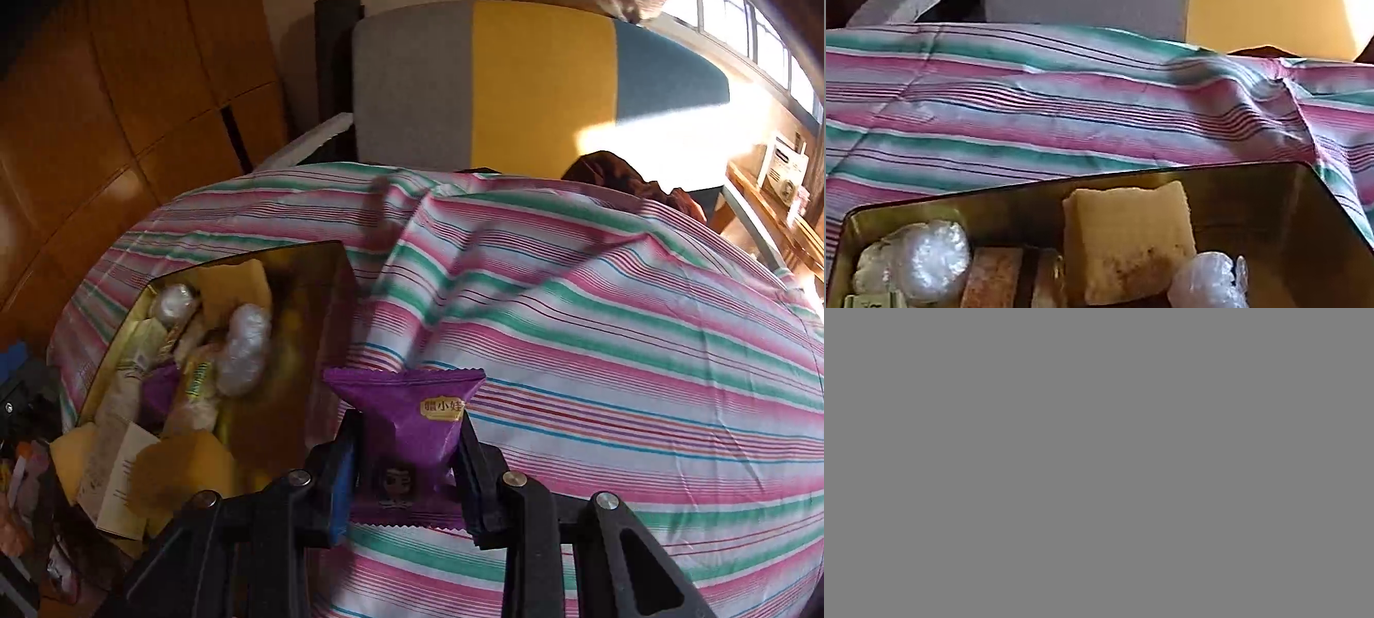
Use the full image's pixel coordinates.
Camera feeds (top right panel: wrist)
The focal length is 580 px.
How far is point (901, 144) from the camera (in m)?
0.444
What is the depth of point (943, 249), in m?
0.312
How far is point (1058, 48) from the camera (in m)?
0.531
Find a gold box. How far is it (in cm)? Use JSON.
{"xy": [1371, 275], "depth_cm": 26.5}
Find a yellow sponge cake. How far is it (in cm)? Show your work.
Position in the image: (1127, 242)
Edge pixels: (1063, 253), (1194, 241)
Size in pixels = √((1194 - 1063)² + (253 - 241)²) = 132 px
True size ≈ 7.3 cm
Distance = focal length × true size / size in pixels = 580 × 7.3 / 132 = 32.1 cm
